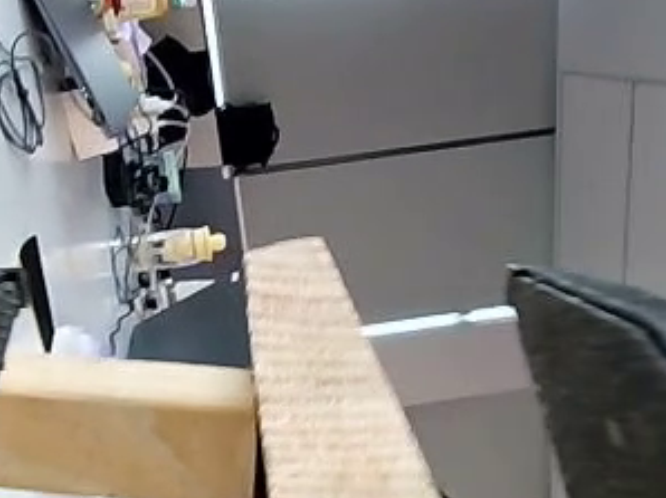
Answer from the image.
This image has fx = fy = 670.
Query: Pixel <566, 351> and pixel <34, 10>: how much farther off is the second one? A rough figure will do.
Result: 704 mm
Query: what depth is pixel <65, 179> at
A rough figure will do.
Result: 845 mm
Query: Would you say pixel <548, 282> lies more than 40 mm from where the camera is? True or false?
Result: true
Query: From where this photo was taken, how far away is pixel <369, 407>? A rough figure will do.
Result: 110 mm
